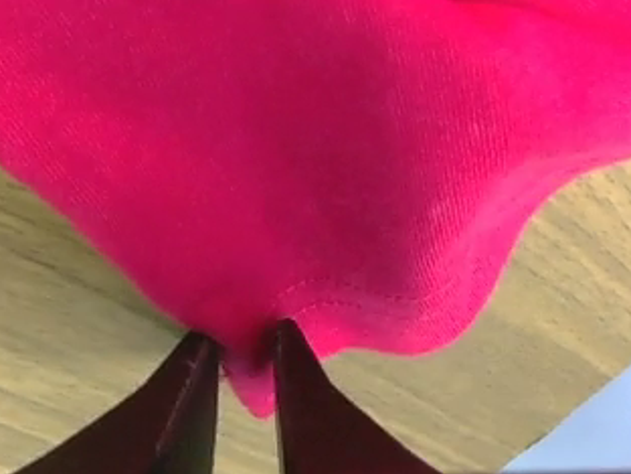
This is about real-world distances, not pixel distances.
How far is the point at (460,120) to the point at (243,349)? Roughly is fine. Reply in plain English. The Euclidean distance from the point at (460,120) to the point at (243,349) measures 60 millimetres.
the depth at the point at (312,460)? Roughly is fine. Reply in plain English. The point at (312,460) appears at a camera distance of 79 millimetres.
Report the depth value at the point at (243,349). Roughly is fine. Reply in plain English. The camera is separated from the point at (243,349) by 147 millimetres.
I'd like the distance from the camera to the point at (437,246). Roughly is fine. Reply in plain English. The picture puts the point at (437,246) at a depth of 132 millimetres.
How far is the point at (543,23) from where the picture was taken? Roughly is fine. Reply in plain English. By my estimate, the point at (543,23) is 119 millimetres from the camera.
In the actual world, the point at (55,112) is how far from the point at (543,23)? Roughly is fine. Reply in plain English. The point at (55,112) and the point at (543,23) are 72 millimetres apart.
